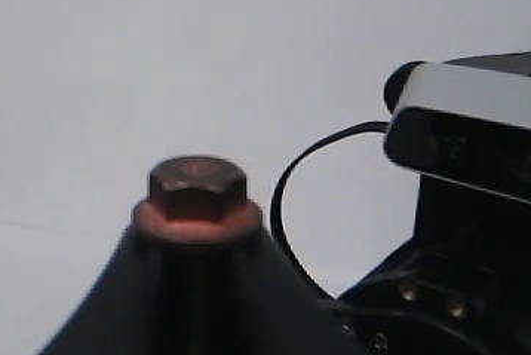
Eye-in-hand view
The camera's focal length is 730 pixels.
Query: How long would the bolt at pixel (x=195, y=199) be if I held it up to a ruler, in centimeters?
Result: 1.5 centimeters
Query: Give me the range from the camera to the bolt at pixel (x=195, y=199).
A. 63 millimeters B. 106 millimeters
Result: B. 106 millimeters
